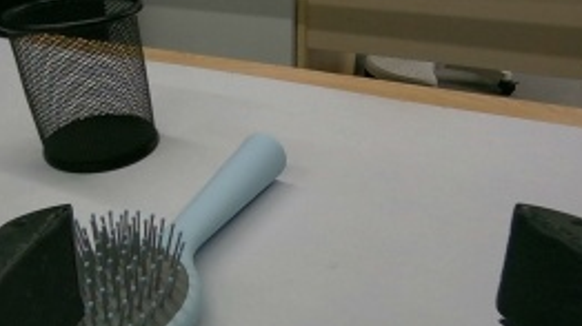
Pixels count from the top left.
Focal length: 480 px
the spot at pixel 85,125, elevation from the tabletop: 1.3 inches
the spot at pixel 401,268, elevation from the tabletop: 0.0 inches
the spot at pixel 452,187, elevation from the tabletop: 0.0 inches
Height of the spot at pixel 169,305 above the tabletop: 0.7 inches
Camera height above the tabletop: 6.2 inches
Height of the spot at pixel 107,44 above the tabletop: 3.2 inches
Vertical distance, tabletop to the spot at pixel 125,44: 3.1 inches
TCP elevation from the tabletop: 3.6 inches
